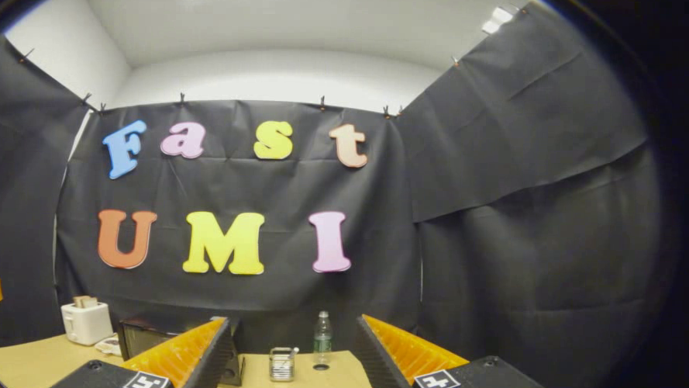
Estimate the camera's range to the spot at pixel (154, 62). 1.708 m
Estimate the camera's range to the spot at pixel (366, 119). 1.518 m
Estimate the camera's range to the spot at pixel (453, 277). 0.922 m
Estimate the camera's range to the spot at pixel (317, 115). 1.433 m
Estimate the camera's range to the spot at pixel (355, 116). 1.507 m
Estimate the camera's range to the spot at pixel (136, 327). 0.384 m
